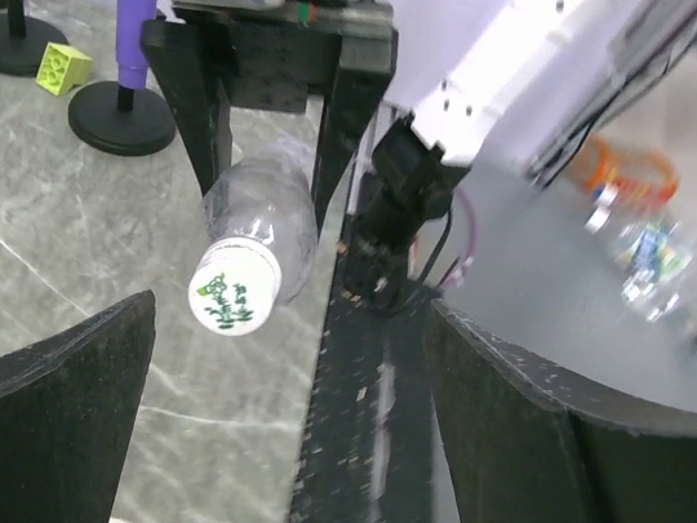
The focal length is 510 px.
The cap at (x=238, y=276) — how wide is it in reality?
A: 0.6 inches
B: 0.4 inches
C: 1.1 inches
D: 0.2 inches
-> C: 1.1 inches
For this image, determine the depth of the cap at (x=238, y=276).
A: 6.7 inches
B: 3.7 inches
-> A: 6.7 inches
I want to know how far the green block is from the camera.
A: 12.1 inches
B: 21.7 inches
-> B: 21.7 inches
